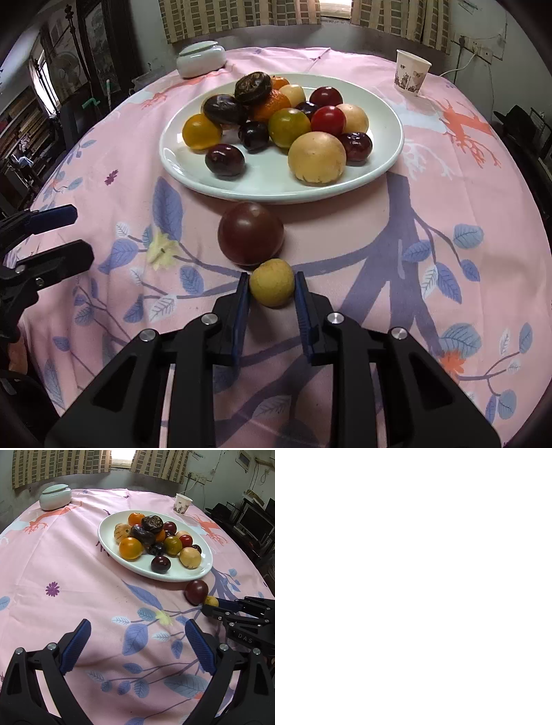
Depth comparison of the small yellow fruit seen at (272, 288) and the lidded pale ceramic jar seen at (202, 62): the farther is the lidded pale ceramic jar.
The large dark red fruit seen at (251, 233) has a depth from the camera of twelve centimetres.
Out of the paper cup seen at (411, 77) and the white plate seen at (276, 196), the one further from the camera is the paper cup.
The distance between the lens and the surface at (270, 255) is thirteen centimetres.
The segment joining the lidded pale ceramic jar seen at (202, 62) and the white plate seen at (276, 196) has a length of fifty-one centimetres.
